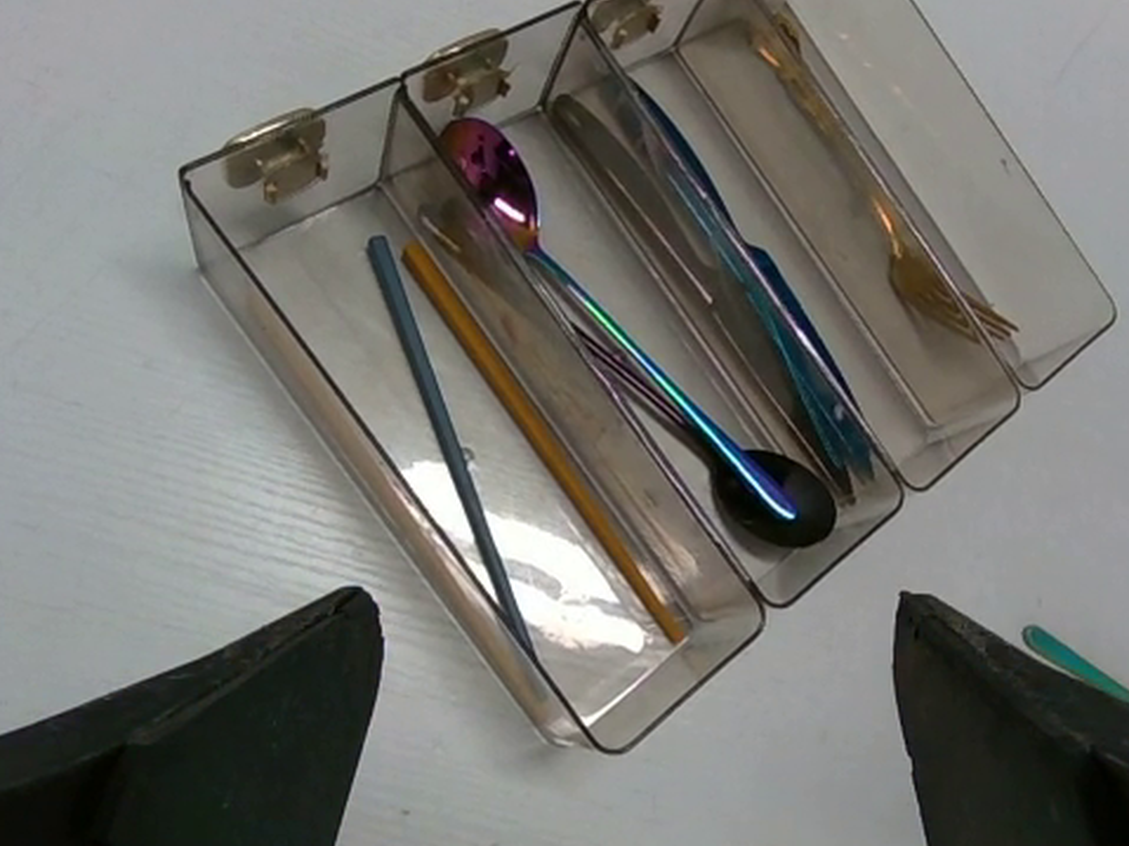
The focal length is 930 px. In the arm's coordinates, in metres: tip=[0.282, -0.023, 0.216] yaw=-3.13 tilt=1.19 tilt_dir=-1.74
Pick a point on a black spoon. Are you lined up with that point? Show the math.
Black spoon: at (778, 496)
Spot straight below the gripper: (419, 690)
Gap right in the picture ≈ 0.139 m
Gap up in the picture ≈ 0.084 m
Picture right, in the arm's axes = (cos(yaw), sin(yaw)) = (cos(-3.13), sin(-3.13)) = (-1.000, -0.012)
Picture up, in the arm's axes = (-sin(yaw), cos(yaw)) = (0.012, -1.000)
Move = gap right · picture right + gap up · picture up = 0.139 · (-1.000, -0.012) + 0.084 · (0.012, -1.000) = (-0.138, -0.086) m
Goal = tip + move = (0.282, -0.023) + (-0.138, -0.086) = (0.144, -0.109) m
Distance to move = √((-0.138)² + (-0.086)²) = 0.163 m
Lined up (within 0.02 m)? 0.163 ≥ 0.02, so no
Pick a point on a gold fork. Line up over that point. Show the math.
Gold fork: at (896, 241)
Spot straight below the gripper: (419, 690)
Gap right in the picture ≈ 0.214 m
Gap up in the picture ≈ 0.227 m
Picture right, in the arm's axes = (cos(yaw), sin(yaw)) = (cos(-3.13), sin(-3.13)) = (-1.000, -0.012)
Picture up, in the arm's axes = (-sin(yaw), cos(yaw)) = (0.012, -1.000)
Move = gap right · picture right + gap up · picture up = 0.214 · (-1.000, -0.012) + 0.227 · (0.012, -1.000) = (-0.211, -0.230) m
Goal = tip + move = (0.282, -0.023) + (-0.211, -0.230) = (0.071, -0.253) m
Distance to move = √((-0.211)² + (-0.230)²) = 0.312 m
Lined up already (within 0.02 m)? 0.312 ≥ 0.02, so no
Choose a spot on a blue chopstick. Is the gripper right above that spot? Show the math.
Blue chopstick: at (441, 427)
Spot straight below the gripper: (419, 690)
Gap right in the picture ≈ 0.000 m
Gap up in the picture ≈ 0.098 m
Picture right, in the arm's axes = (cos(yaw), sin(yaw)) = (cos(-3.13), sin(-3.13)) = (-1.000, -0.012)
Picture up, in the arm's axes = (-sin(yaw), cos(yaw)) = (0.012, -1.000)
Move = gap right · picture right + gap up · picture up = 0.000 · (-1.000, -0.012) + 0.098 · (0.012, -1.000) = (0.001, -0.098) m
Goal = tip + move = (0.282, -0.023) + (0.001, -0.098) = (0.283, -0.121) m
Distance to move = √(0.001² + (-0.098)²) = 0.098 m
Lined up (within 0.02 m)? 0.098 ≥ 0.02, so no
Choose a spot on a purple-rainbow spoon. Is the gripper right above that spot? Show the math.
Purple-rainbow spoon: at (496, 170)
Spot straight below the gripper: (419, 690)
Gap right in the picture ≈ 0.009 m
Gap up in the picture ≈ 0.198 m
Picture right, in the arm's axes = (cos(yaw), sin(yaw)) = (cos(-3.13), sin(-3.13)) = (-1.000, -0.012)
Picture up, in the arm's axes = (-sin(yaw), cos(yaw)) = (0.012, -1.000)
Move = gap right · picture right + gap up · picture up = 0.009 · (-1.000, -0.012) + 0.198 · (0.012, -1.000) = (-0.007, -0.198) m
Goal = tip + move = (0.282, -0.023) + (-0.007, -0.198) = (0.275, -0.221) m
Distance to move = √((-0.007)² + (-0.198)²) = 0.198 m
Lined up (within 0.02 m)? 0.198 ≥ 0.02, so no
